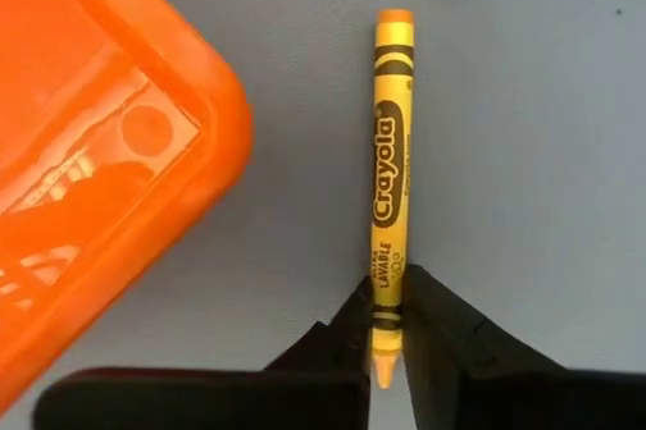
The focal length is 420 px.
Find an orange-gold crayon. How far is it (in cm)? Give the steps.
Position in the image: (389, 184)
Endpoints: (388, 388), (395, 9)
Span in the image = √((395 − 388)² + (388 − 9)²) = 379 px
Real span ≈ 9.1 cm
Distance from the camera = focal length × real span ÷ span in the image = 420 × 9.1 ÷ 379 = 10.1 cm
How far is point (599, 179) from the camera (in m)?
0.102
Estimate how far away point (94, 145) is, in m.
0.097
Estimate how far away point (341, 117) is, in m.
0.099
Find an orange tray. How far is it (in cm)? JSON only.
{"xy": [33, 173], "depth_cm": 9.7}
